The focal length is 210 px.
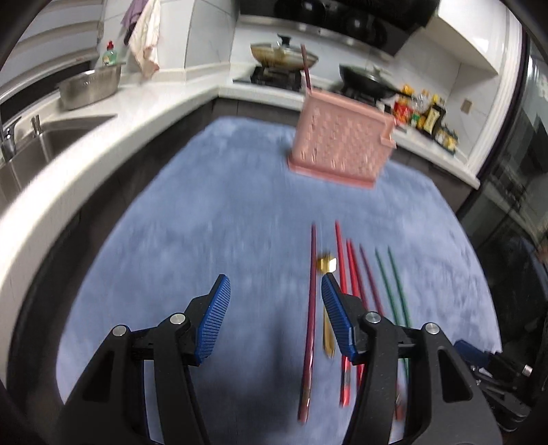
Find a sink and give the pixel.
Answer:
(41,144)

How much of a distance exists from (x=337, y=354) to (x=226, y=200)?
23.8 cm

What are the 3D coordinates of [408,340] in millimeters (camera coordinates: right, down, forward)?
(54, 48, 62)

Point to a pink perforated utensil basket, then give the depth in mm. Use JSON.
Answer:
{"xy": [343, 144], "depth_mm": 327}

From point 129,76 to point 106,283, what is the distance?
0.85 metres

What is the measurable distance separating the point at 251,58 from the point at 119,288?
4.272 ft

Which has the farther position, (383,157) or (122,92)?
(122,92)

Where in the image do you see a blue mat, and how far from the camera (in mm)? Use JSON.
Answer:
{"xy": [212, 219], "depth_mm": 260}

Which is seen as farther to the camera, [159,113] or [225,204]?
[159,113]

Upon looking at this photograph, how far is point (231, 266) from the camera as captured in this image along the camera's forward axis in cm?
22.1

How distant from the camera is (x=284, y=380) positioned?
14.8cm

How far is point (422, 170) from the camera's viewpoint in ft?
2.45

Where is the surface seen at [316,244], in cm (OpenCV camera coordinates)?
(5.4, 2.8, 26.5)

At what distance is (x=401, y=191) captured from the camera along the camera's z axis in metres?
0.42

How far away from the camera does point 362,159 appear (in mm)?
349

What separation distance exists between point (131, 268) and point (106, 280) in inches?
1.41

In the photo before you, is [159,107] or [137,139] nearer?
[137,139]

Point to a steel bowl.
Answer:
(89,89)

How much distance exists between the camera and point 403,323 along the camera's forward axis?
0.20 m

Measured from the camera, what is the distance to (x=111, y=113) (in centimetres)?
32.7

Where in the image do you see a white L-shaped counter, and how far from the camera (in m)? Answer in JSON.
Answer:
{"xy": [114, 110], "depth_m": 0.340}

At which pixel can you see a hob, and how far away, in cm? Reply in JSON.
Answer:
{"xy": [276, 79], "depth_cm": 79.0}

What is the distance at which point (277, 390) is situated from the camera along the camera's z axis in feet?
0.46
